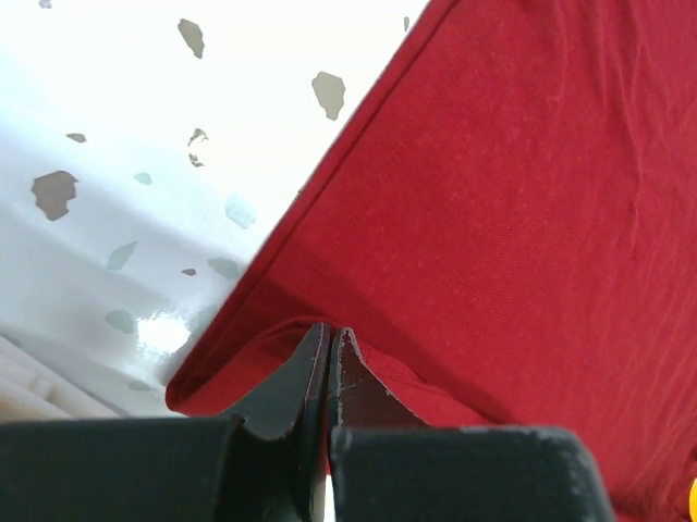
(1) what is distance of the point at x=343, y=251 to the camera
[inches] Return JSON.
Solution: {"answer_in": 7.9}
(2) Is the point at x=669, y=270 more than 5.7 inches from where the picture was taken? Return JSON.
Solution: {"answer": true}
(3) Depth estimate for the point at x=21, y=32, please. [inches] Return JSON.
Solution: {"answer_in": 5.0}
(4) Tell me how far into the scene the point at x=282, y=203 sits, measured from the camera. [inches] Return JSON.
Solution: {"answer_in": 7.1}
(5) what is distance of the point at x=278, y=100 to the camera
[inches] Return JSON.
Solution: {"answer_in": 6.6}
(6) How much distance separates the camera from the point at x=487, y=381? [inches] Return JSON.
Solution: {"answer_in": 11.0}
